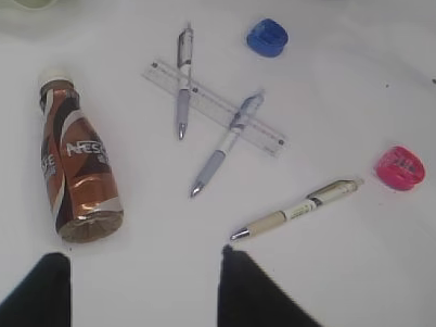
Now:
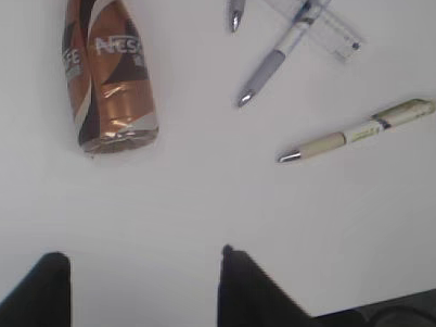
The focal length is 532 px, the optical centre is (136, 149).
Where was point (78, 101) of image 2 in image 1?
[54, 194]
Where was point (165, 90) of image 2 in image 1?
[129, 188]
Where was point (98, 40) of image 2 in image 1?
[68, 145]
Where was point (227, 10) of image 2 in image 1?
[174, 123]
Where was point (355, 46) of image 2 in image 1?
[280, 142]
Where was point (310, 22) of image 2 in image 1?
[242, 127]
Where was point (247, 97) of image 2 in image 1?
[198, 188]
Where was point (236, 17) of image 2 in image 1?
[182, 128]
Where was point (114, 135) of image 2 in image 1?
[85, 217]
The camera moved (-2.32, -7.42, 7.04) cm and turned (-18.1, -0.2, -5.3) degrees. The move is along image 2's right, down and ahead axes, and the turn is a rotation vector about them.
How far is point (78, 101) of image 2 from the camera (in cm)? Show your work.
Same point in image 1: (54, 194)
Lens distortion: small
Corrected for the turn = (54, 194) rotated by (18.1, 0.2, 5.3) degrees = (58, 16)
Disparity in y = 16 - 101 = -85 px
Pixels from centre = 16 - 149 = -133 px
Depth = (focal length × move down - pixels from centre × move ahead) / disparity = (532 × (-7.42) - (-133) × 7.04) / (-85) = (-3947.44 - (-936.32)) / (-85) = -3011.12 / (-85) = 35.4 cm
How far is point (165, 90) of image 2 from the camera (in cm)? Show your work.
Same point in image 1: (129, 188)
Lens distortion: small
Corrected for the turn = (129, 188) rotated by (18.1, 0.2, 5.3) degrees = (135, 17)
Disparity in y = 17 - 90 = -73 px
Pixels from centre = 17 - 149 = -132 px
Depth = (focal length × move down - pixels from centre × move ahead) / disparity = (532 × (-7.42) - (-132) × 7.04) / (-73) = (-3947.44 - (-929.28)) / (-73) = -3018.16 / (-73) = 41.3 cm
